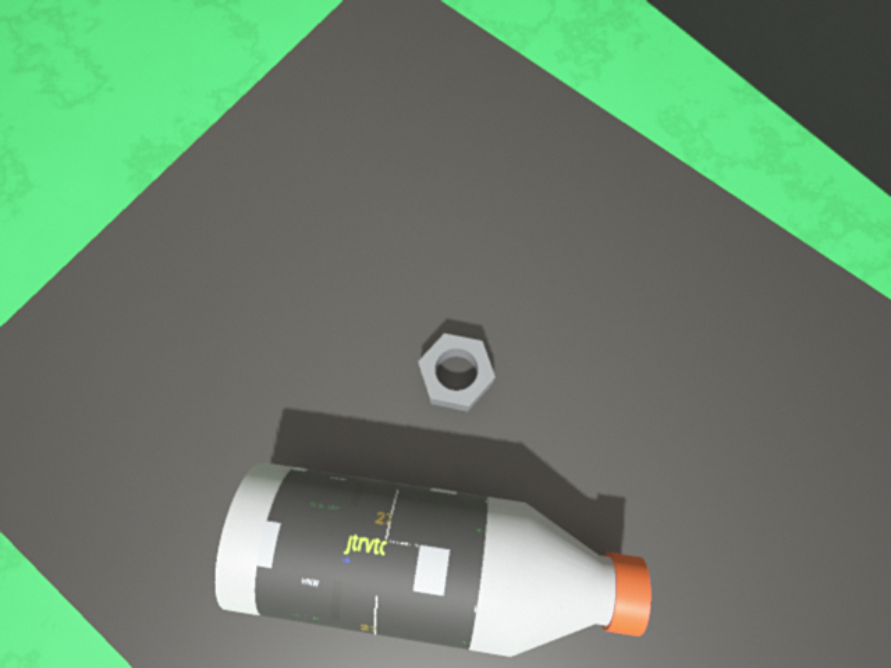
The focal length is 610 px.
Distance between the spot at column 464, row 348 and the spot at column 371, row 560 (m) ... 0.107
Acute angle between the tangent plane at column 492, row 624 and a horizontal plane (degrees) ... 32
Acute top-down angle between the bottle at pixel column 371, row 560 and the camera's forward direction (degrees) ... 80
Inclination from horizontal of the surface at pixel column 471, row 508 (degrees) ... 55
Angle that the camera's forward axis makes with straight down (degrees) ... 15
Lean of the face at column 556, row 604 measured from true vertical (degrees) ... 60
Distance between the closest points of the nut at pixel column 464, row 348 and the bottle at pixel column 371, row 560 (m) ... 0.040
